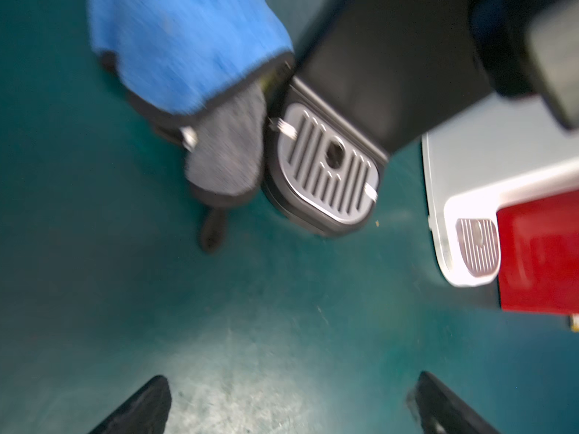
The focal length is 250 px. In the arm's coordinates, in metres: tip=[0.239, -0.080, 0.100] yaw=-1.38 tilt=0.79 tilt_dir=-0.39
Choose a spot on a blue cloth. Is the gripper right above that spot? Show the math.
Blue cloth: at (189, 46)
Where the gripper would land: (230, 322)
Gap right in the image ≈ -0.043 m
Gap up in the image ≈ 0.125 m
Image right, in the arm's axes = (cos(yaw), sin(yaw)) = (cos(-1.38), sin(-1.38)) = (0.190, -0.982)
Image up, in the arm's axes = (-sin(yaw), cos(yaw)) = (0.982, 0.190)
Move = gap right × image right + gap up × image up = -0.043 × (0.190, -0.982) + 0.125 × (0.982, 0.190) = (0.115, 0.066) m
Target = tip + move = (0.239, -0.080) + (0.115, 0.066) = (0.354, -0.014) m
Distance to move = √(0.115² + 0.066²) = 0.133 m
Lined up (within 0.02 m)? 0.133 ≥ 0.02, so no
